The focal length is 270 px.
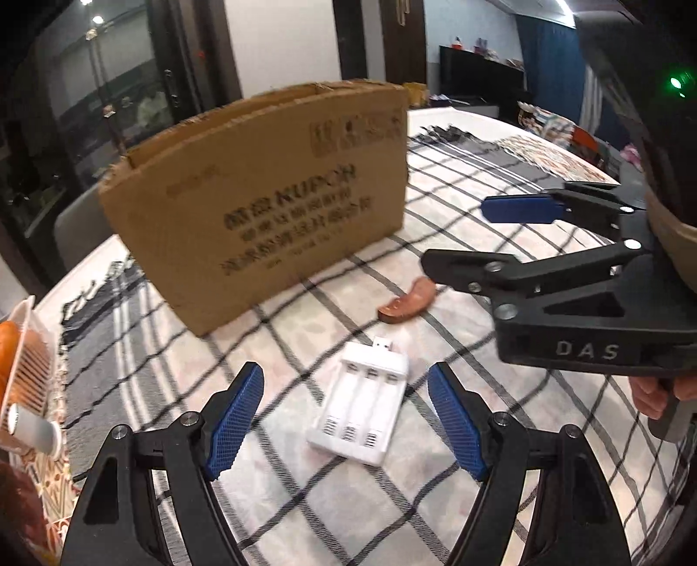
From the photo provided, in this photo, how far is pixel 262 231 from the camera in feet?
0.59

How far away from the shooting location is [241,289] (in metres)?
0.20

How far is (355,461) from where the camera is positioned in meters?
0.14

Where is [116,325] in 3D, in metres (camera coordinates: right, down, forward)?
(-0.271, 0.034, 0.230)

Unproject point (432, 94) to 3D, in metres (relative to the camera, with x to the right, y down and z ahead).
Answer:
(1.056, -2.440, 2.429)

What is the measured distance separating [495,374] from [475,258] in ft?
0.36

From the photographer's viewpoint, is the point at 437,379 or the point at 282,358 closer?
the point at 437,379

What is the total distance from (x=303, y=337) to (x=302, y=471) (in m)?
0.10

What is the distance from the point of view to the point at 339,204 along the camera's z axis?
0.21m

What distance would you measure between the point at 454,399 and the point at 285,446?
118mm

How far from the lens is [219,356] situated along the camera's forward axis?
19.8cm

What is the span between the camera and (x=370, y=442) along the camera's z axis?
0.464 feet

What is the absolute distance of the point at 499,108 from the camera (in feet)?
8.56

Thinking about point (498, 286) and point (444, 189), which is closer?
point (498, 286)

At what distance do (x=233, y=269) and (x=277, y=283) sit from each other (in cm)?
4.6

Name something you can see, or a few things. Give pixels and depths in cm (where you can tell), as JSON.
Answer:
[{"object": "open cardboard box", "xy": [262, 205], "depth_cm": 16.7}, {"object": "basket", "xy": [25, 370]}, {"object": "white battery charger", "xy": [360, 407], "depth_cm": 16.1}]

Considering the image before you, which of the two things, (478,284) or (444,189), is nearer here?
(478,284)

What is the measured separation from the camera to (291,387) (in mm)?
178
